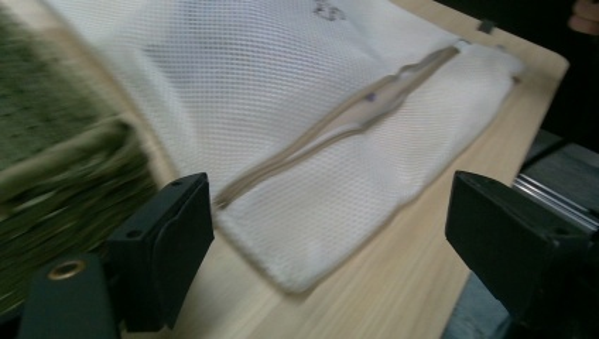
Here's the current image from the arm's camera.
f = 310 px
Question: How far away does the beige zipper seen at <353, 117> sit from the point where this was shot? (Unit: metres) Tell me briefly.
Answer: From the viewpoint of this photo, the beige zipper seen at <353, 117> is 0.26 metres away.

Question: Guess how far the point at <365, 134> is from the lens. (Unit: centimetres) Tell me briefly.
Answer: The point at <365, 134> sits 25 centimetres from the camera.

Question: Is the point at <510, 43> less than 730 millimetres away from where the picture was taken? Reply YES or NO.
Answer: YES

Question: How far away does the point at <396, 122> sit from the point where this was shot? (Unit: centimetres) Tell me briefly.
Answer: In camera coordinates, the point at <396, 122> has a depth of 27 centimetres.

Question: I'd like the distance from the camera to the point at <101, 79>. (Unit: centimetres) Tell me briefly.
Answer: From the viewpoint of this photo, the point at <101, 79> is 26 centimetres away.

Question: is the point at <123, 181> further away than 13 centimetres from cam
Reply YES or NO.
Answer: NO

